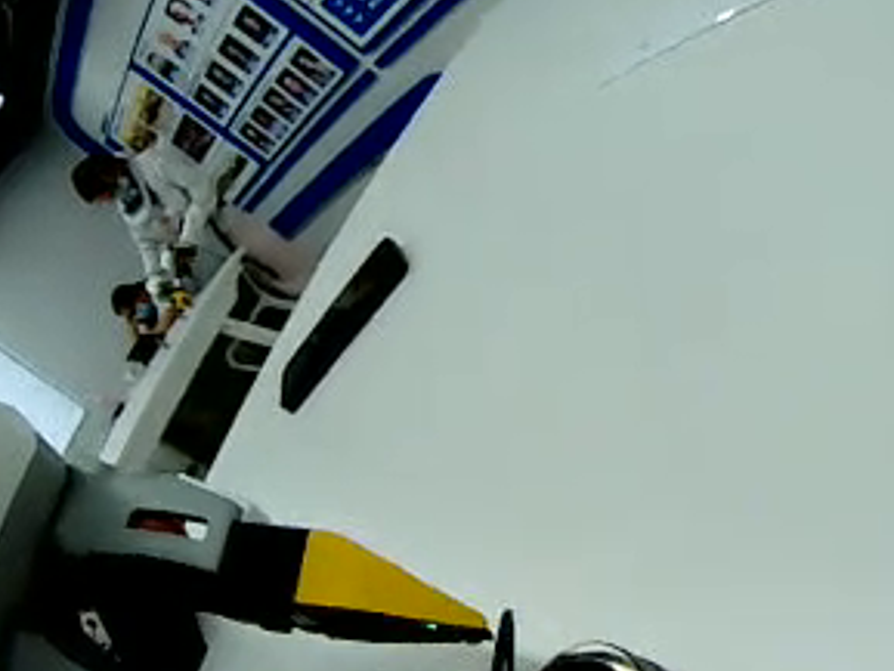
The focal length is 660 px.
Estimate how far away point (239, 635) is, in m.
0.35
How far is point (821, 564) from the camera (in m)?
0.14
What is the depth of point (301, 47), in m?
2.46
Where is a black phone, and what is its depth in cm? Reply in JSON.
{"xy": [382, 270], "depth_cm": 48.3}
